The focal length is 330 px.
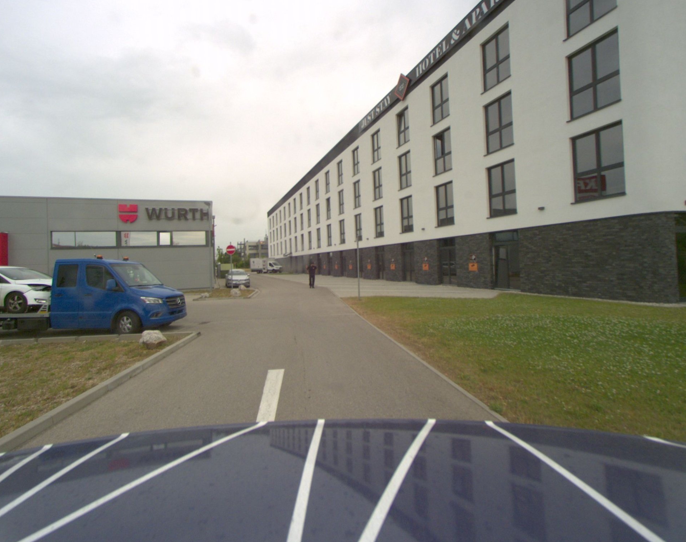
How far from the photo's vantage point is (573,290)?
13.2 meters

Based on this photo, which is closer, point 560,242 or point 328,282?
point 560,242

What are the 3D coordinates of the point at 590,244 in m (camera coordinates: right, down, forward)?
(9.03, -1.00, 12.59)

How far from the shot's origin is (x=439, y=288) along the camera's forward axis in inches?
767

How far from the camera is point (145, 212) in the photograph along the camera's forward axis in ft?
72.2

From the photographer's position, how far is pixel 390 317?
10563 mm

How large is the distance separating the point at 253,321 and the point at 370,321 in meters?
4.09

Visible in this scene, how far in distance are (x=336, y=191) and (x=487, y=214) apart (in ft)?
71.3

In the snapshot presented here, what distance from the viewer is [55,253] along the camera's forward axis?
66.0 ft

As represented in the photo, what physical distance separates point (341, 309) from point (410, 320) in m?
3.90

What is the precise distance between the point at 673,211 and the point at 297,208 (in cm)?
4624

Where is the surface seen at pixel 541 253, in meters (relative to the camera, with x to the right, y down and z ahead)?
(8.28, -0.77, 14.34)

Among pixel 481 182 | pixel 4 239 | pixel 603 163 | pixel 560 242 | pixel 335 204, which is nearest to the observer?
pixel 603 163

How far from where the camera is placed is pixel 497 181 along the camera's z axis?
54.7 ft

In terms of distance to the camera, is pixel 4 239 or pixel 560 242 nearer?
pixel 560 242

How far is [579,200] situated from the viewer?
1304 cm

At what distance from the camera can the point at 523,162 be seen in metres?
14.8

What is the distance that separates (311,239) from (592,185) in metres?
37.1

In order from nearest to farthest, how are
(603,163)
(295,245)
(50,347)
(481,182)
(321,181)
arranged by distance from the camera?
(50,347), (603,163), (481,182), (321,181), (295,245)

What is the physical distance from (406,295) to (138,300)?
1190cm

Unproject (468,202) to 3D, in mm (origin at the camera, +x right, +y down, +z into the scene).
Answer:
(6714, -3733, 17943)

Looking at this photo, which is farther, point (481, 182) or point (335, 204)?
point (335, 204)

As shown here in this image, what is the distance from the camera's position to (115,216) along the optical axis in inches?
840
